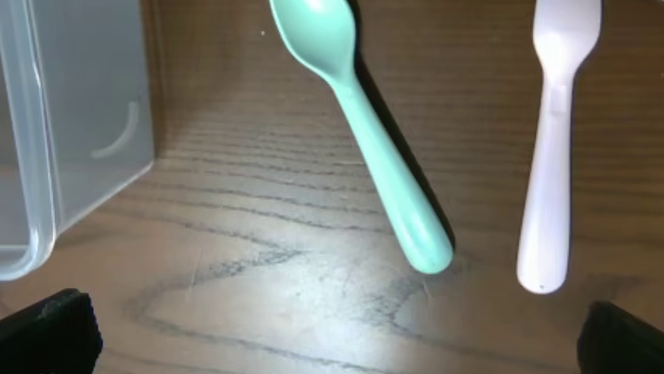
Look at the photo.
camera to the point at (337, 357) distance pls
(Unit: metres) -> 0.277
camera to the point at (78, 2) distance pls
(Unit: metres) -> 0.195
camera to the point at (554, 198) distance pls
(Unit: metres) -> 0.227
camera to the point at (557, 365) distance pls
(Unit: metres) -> 0.257
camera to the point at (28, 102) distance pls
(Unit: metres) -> 0.149
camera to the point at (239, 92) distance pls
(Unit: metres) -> 0.242
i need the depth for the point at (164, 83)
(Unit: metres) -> 0.247
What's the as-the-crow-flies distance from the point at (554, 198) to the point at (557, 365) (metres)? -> 0.089
